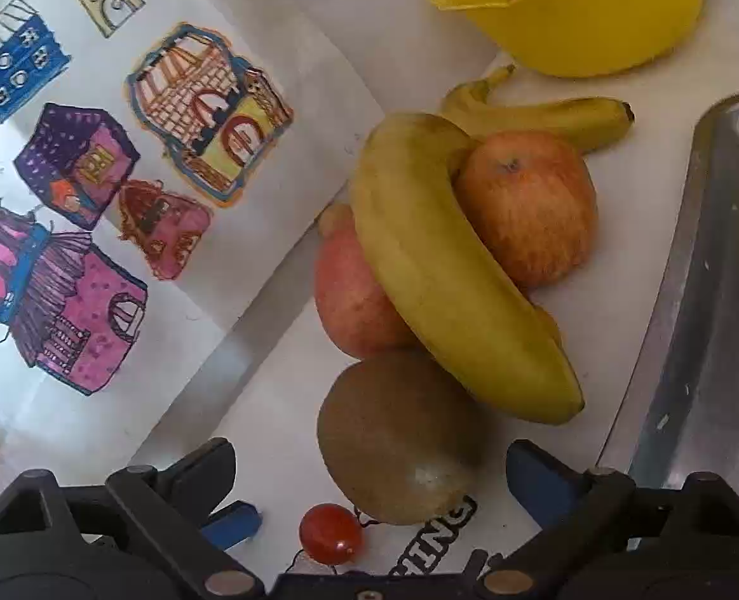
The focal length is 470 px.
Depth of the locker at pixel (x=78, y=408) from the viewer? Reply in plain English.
I don't see the locker anywhere in the frame.

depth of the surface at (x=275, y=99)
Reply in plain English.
Close to 27.5 centimetres.

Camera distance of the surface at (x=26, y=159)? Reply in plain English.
Depth: 19.3 centimetres.

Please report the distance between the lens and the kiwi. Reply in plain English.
That's 14.6 centimetres.

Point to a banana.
(x=448, y=282)

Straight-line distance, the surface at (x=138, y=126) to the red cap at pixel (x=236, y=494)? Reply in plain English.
No red cap in view, so I can't say.

